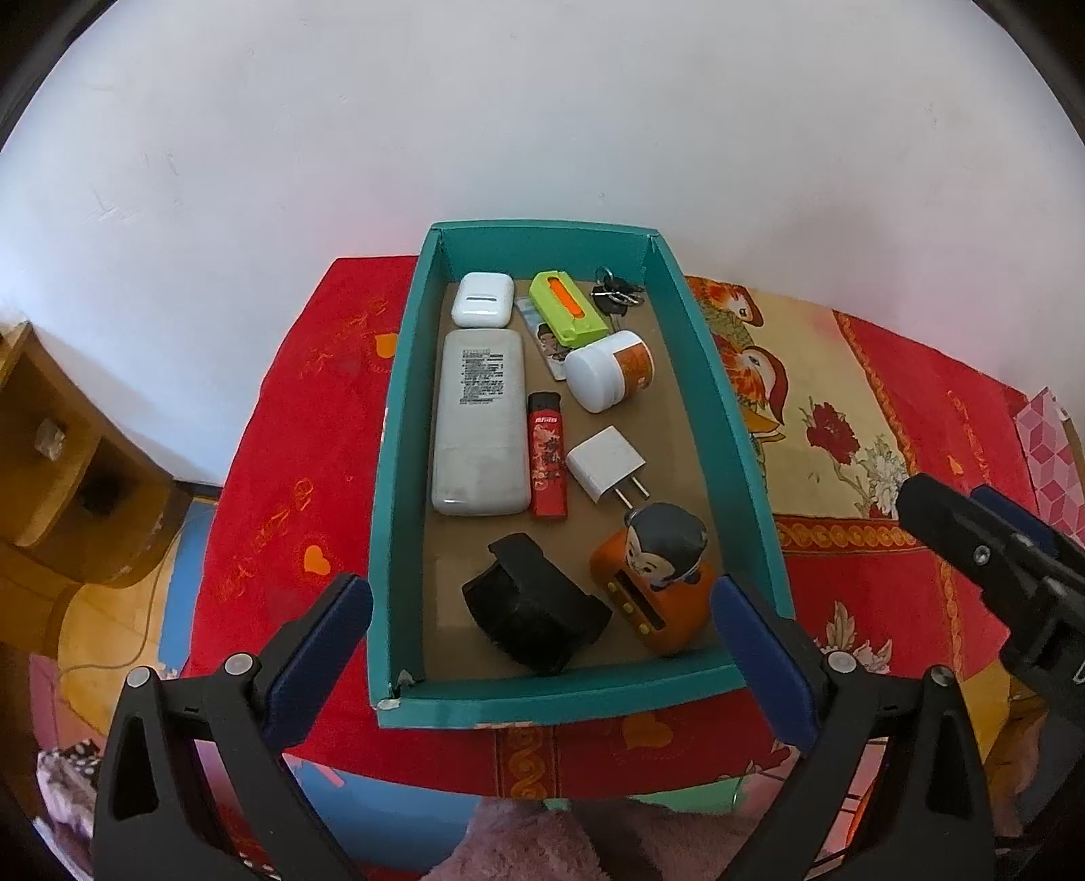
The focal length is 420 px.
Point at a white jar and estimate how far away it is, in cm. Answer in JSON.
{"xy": [612, 368], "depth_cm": 25.9}
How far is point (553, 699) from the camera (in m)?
0.142
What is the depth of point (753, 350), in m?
0.335
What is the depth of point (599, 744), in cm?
17.1
